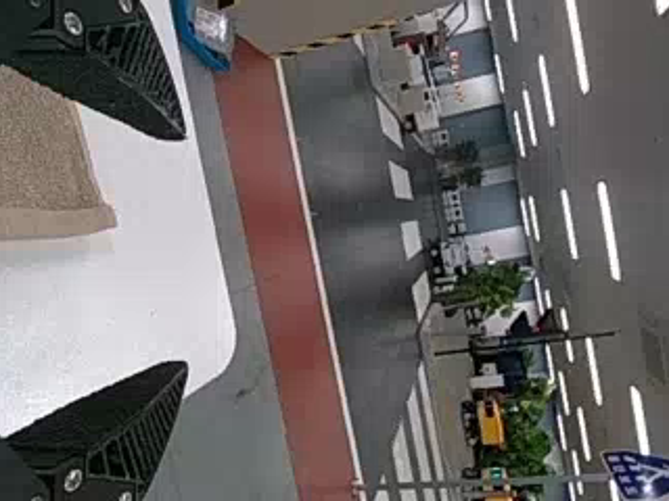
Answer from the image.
Q1. Is the spot at pixel (607,257) farther from the camera than the spot at pixel (448,401)? Reply YES or NO.
A1. NO.

Q2. What's the straight distance from the spot at pixel (17,416) over to the spot at pixel (475,72)? No need to be exact.
A2. Roughly 10.8 meters in a straight line.

Q3. am i right that the spot at pixel (304,24) is further from camera than the spot at pixel (435,389)
Reply YES or NO.
A3. NO.

Q4. Tell me the distance from the viewpoint to the spot at pixel (475,72). No need to be exact.
A4. Depth: 9.7 meters.

